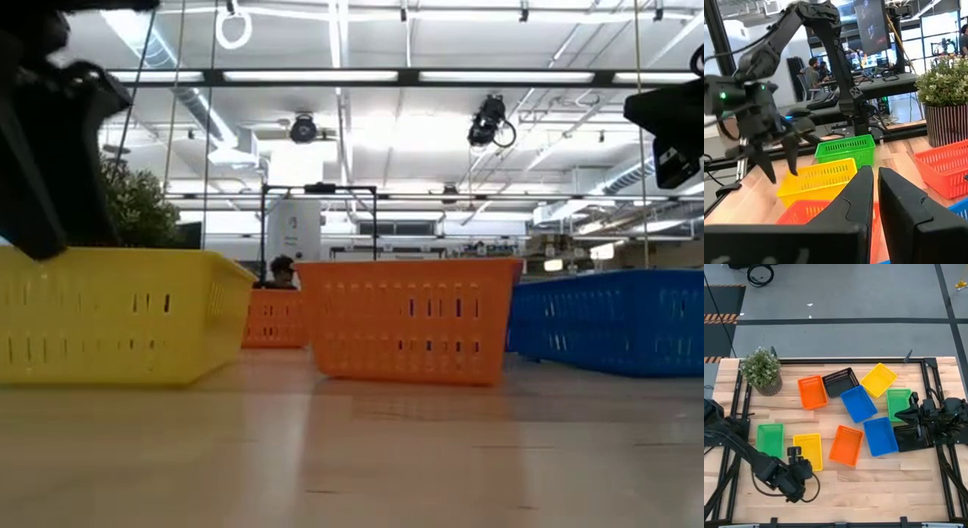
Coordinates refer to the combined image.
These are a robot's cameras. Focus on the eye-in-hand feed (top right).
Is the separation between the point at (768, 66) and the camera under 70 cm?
Yes.

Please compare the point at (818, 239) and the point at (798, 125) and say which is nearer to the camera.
The point at (818, 239).

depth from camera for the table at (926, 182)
45.4 cm.

